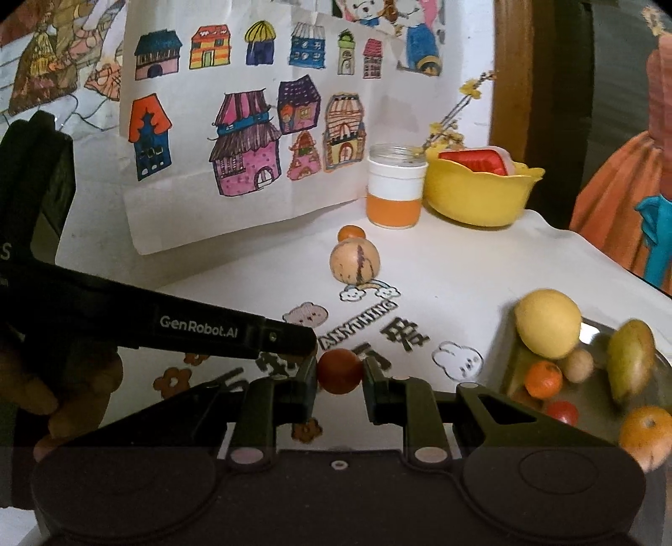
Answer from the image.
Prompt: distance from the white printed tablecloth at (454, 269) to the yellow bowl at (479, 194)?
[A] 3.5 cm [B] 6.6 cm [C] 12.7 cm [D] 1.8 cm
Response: C

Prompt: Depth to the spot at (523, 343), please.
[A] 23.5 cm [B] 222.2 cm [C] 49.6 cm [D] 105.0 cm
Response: A

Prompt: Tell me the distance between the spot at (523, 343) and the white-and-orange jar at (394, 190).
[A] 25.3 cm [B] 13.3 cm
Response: A

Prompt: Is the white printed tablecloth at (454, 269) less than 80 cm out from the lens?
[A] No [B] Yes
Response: B

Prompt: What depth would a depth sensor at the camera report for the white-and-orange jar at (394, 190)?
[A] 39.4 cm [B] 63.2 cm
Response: A

